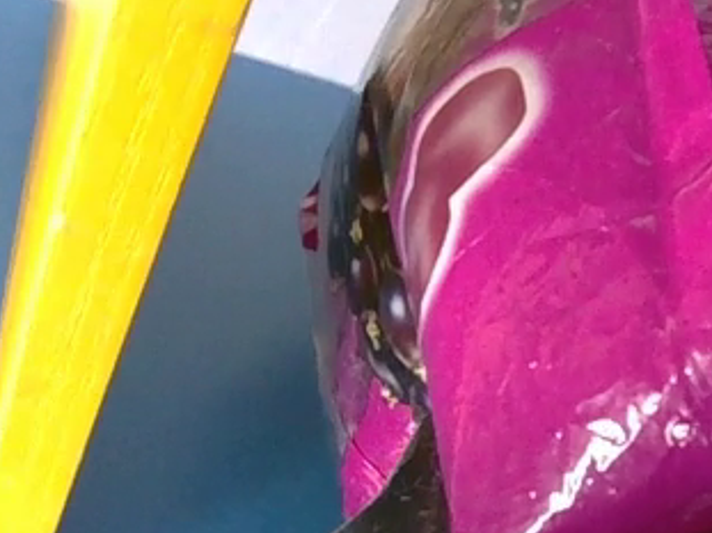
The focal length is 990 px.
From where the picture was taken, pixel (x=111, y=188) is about 11.2 cm away.
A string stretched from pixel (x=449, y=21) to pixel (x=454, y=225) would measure 2.9 cm.
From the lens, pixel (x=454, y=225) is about 10.0 cm away.
